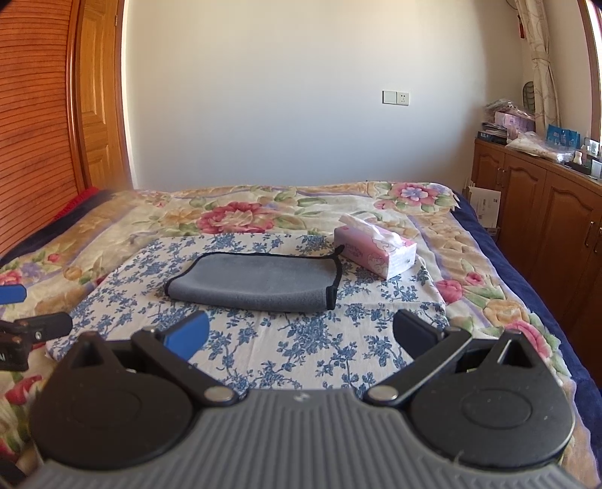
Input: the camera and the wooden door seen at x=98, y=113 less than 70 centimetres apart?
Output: No.
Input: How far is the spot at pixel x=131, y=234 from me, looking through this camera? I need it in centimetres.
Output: ~76.6 centimetres.
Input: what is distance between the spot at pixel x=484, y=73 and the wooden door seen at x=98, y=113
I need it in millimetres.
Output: ~2639 millimetres.
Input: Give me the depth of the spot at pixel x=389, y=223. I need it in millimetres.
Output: ~777 millimetres.
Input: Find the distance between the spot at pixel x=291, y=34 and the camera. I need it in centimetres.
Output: ~137.1 centimetres.
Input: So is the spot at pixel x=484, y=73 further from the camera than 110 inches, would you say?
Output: No.
